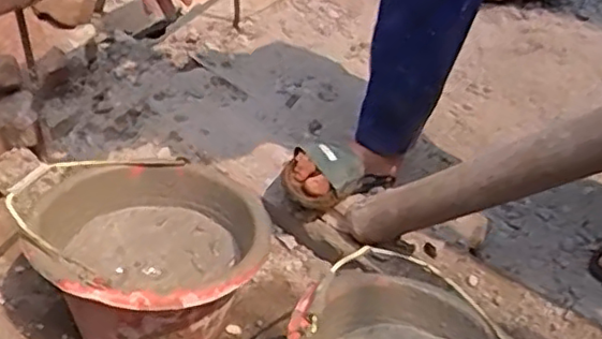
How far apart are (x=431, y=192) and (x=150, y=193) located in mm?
404

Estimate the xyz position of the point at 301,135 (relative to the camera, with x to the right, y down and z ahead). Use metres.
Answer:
(-0.001, -0.069, 1.390)

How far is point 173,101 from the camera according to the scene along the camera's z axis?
136.0 centimetres

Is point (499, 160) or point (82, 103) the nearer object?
point (499, 160)

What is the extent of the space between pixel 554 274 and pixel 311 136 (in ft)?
1.66

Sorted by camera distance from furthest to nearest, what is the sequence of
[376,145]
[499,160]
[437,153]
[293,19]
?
[293,19], [437,153], [376,145], [499,160]

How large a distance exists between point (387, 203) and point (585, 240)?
40.2cm

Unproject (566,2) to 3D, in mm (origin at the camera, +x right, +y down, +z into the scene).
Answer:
(768, -487, 2079)

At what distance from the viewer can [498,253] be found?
1221mm

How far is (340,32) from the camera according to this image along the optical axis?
183.8 centimetres

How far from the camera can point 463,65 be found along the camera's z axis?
5.534 ft

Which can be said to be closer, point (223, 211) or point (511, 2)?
point (223, 211)

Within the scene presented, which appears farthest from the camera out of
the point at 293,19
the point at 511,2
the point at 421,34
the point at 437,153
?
the point at 511,2

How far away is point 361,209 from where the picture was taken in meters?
1.12

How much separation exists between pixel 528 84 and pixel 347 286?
100.6cm

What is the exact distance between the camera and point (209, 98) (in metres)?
1.41

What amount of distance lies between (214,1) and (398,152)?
0.80 m

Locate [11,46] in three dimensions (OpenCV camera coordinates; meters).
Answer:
(-0.553, -0.235, 1.258)

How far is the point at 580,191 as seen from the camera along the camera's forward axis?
133.8 centimetres

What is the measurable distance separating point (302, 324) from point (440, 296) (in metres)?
0.22

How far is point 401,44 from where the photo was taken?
42.21 inches

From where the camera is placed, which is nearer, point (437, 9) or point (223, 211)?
point (223, 211)

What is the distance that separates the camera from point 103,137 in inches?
50.64
